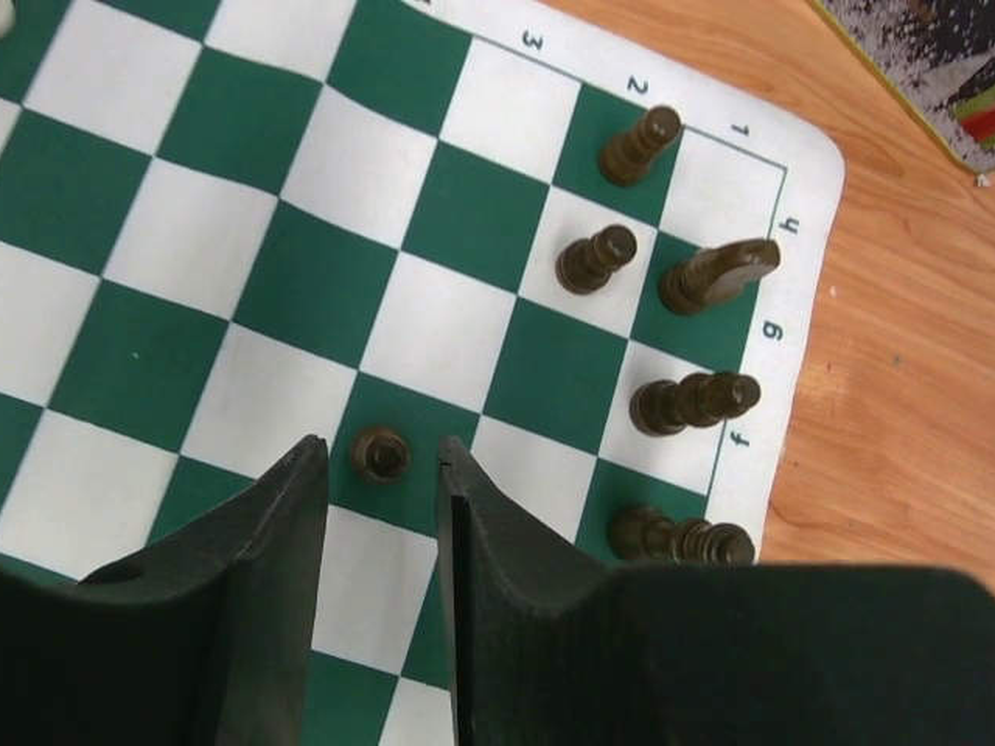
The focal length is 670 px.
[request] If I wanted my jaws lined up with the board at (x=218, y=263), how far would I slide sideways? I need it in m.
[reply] left 0.046 m
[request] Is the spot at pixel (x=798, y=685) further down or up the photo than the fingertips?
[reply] down
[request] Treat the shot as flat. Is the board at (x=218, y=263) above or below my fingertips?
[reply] above
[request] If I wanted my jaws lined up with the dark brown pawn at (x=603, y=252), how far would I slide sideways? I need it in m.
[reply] right 0.058 m
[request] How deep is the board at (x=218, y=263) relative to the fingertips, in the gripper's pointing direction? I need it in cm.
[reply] 5.9 cm
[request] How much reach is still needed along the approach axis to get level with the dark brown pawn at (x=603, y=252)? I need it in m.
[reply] 0.057 m
